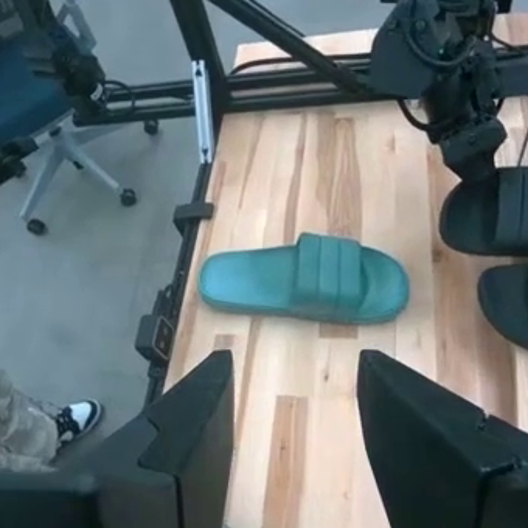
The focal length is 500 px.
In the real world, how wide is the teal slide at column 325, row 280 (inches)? 4.0 in
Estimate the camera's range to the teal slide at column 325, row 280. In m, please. 0.583 m
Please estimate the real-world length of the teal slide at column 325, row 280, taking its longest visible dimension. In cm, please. 26.0 cm
